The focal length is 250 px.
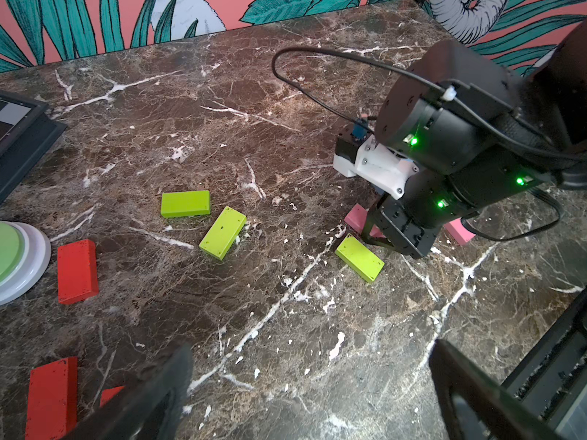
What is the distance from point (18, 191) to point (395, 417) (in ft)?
1.71

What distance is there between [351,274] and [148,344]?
0.803 ft

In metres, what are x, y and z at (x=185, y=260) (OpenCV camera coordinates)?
(-0.132, 0.047, 0.317)

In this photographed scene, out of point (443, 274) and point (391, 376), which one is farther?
point (443, 274)

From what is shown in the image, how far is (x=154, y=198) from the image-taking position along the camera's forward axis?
13.60 inches

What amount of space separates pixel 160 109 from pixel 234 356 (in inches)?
14.43

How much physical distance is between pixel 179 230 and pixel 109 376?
0.509 ft

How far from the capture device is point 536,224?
0.39m

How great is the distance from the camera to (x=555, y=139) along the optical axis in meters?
0.13

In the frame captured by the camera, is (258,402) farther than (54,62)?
No

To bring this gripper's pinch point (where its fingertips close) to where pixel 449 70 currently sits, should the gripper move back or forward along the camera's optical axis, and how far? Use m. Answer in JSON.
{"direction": "forward", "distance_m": 0.044}

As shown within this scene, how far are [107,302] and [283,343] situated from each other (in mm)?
200

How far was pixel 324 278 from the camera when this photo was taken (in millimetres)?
323

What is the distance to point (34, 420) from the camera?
0.24 metres

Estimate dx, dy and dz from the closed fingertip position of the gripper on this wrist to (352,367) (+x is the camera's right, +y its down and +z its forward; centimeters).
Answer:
(6.3, 11.1, 18.8)

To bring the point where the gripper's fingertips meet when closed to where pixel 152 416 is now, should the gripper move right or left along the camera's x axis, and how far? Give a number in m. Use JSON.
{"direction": "left", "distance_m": 0.050}

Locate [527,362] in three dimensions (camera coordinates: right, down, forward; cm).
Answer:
(30.0, 17.1, 30.0)

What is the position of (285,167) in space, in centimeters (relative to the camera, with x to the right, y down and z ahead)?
(-1.2, -7.8, 38.6)

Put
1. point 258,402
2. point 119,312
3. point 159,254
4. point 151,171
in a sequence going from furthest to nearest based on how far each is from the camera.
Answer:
point 151,171 → point 159,254 → point 119,312 → point 258,402

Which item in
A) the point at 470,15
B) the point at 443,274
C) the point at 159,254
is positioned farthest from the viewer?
the point at 470,15

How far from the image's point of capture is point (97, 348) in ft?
0.90

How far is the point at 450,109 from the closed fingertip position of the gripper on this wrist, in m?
0.15

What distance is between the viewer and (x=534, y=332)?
316mm

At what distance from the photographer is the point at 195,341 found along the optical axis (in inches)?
11.14

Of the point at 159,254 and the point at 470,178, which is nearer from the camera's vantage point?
the point at 470,178

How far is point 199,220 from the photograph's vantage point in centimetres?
33.9

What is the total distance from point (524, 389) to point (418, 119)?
13.95 inches
